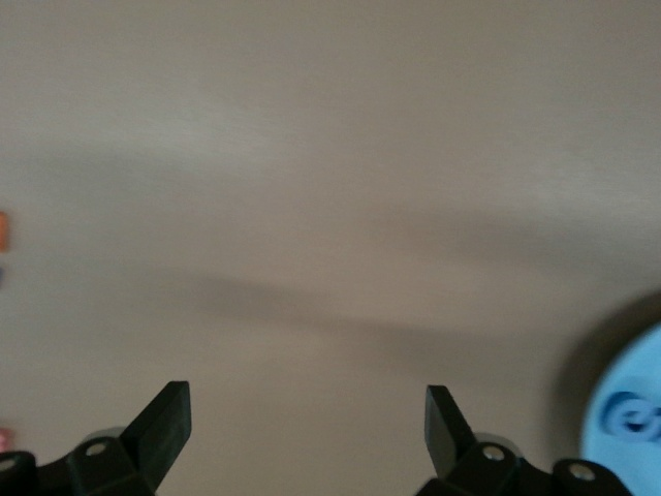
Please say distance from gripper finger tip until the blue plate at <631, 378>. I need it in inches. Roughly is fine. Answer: 9 inches
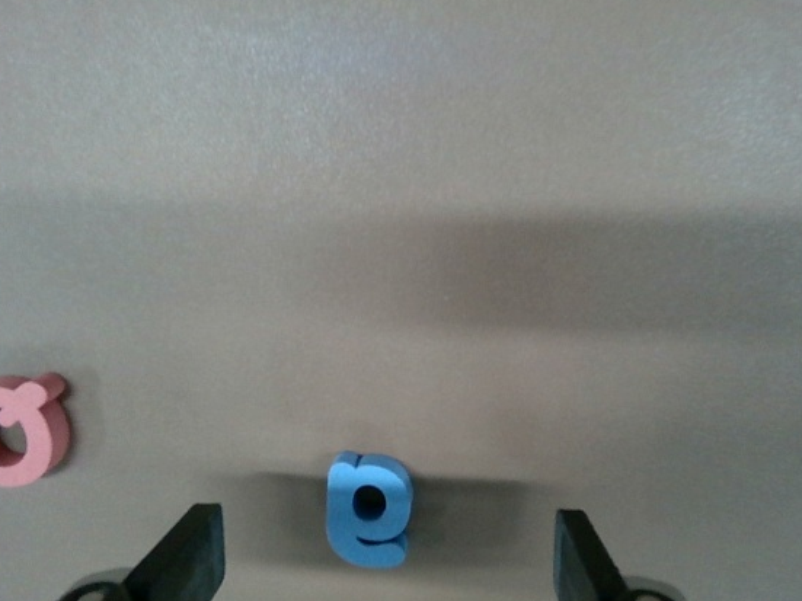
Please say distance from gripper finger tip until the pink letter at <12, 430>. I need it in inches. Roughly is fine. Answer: 5 inches
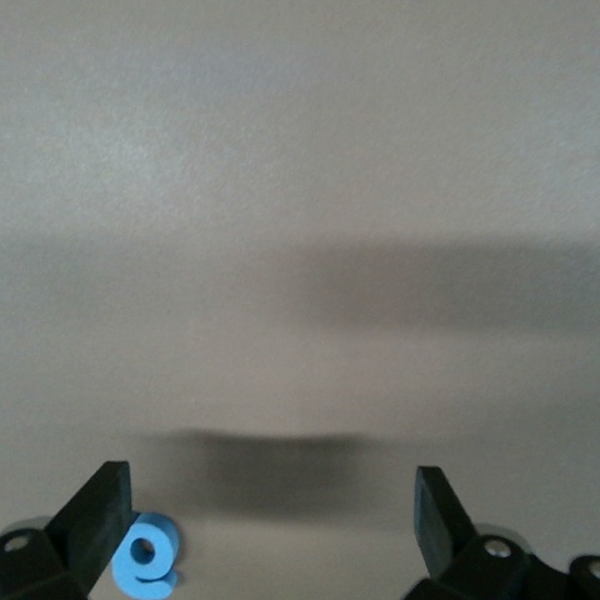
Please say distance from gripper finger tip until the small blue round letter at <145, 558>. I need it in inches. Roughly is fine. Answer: 3 inches
